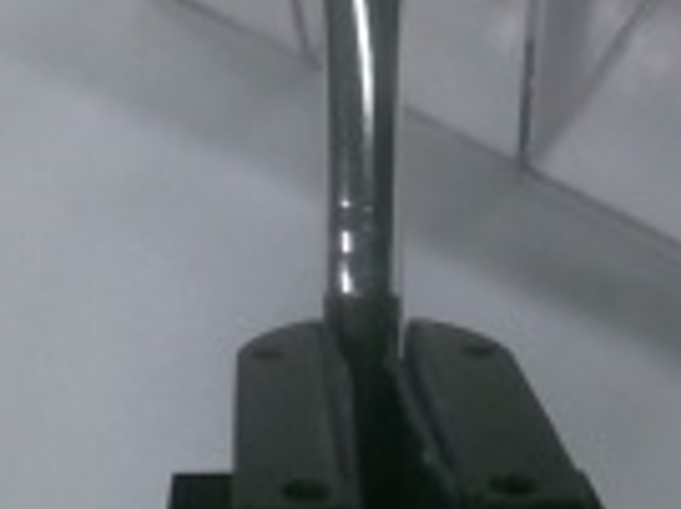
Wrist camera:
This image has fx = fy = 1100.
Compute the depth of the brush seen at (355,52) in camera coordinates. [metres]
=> Approx. 0.098 m.
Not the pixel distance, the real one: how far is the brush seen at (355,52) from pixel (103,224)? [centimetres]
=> Approx. 9.2 cm.
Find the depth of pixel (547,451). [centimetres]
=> Approx. 7.9 cm.
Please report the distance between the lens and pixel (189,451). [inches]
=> Approx. 6.2 in.
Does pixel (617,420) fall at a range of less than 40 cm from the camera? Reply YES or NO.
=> YES.
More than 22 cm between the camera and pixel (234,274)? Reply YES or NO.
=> NO.
